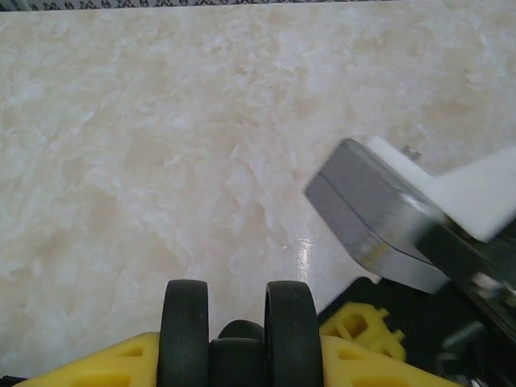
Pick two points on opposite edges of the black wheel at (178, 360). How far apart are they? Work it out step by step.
Actual size: about 1.1 cm
Edges: (159, 360), (209, 361)
Size in the image = sqrt((209 - 159)^2 + (361 - 360)^2) = 50 px
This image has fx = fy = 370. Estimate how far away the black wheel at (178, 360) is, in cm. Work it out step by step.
Distance = focal length * actual size / size in the image = 370 * 1.1 / 50 = 8.1 cm
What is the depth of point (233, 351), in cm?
9.0
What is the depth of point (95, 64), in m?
0.45
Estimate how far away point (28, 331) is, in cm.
31.6
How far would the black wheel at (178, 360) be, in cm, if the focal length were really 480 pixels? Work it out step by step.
Distance = focal length * actual size / size in the image = 480 * 1.1 / 50 = 10.6 cm
